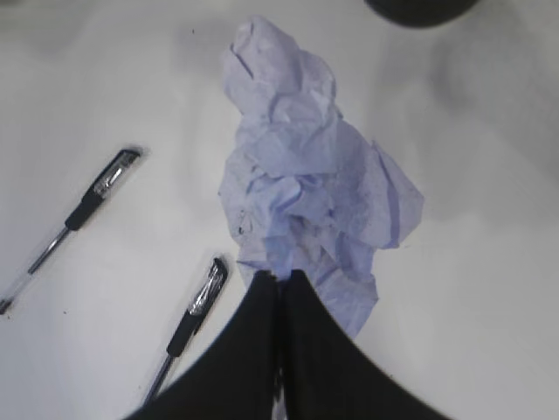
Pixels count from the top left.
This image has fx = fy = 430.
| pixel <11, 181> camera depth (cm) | 31 |
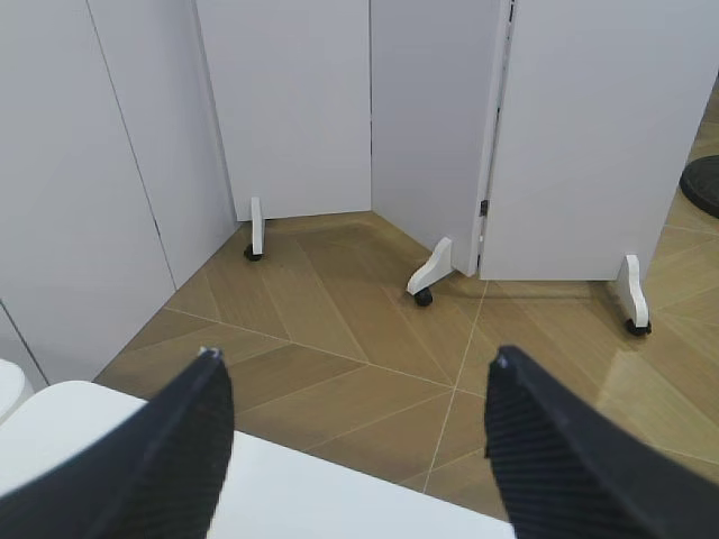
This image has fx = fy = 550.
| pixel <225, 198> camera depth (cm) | 161 |
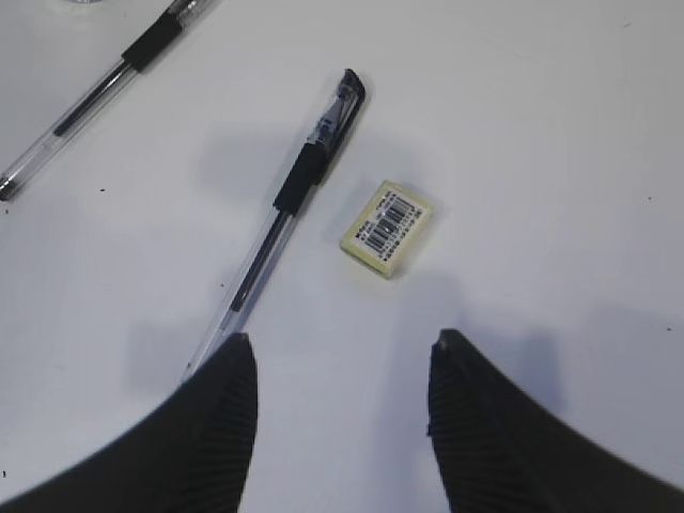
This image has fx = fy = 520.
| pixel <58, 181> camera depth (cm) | 24 |
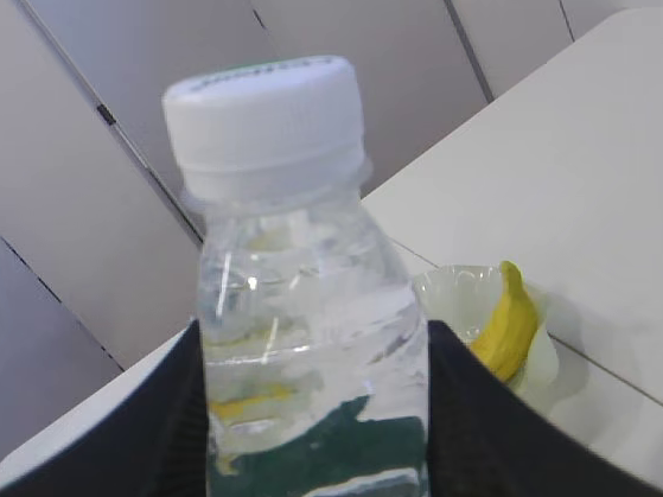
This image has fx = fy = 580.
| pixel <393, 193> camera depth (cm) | 91 |
